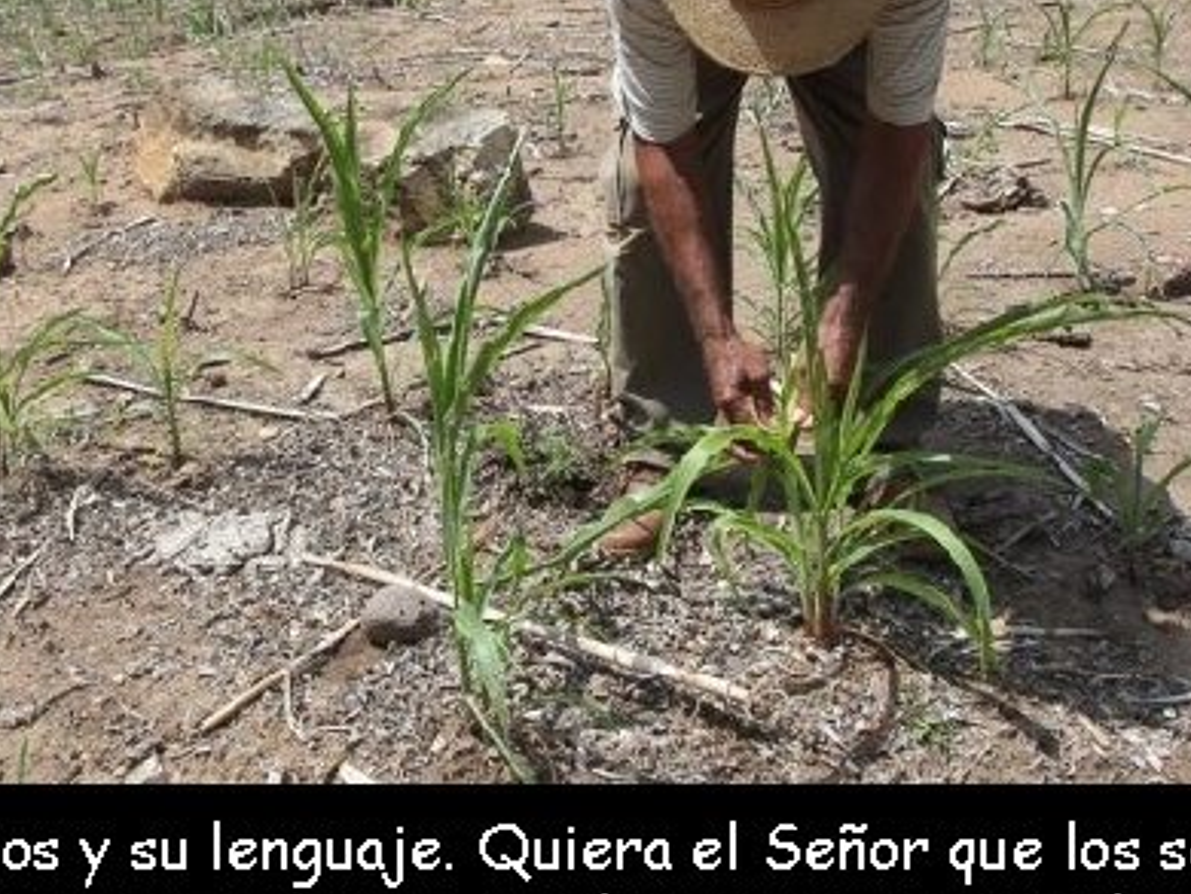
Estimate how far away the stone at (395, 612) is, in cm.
198.6
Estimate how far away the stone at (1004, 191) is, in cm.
356.8
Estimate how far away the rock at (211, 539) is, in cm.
226.2
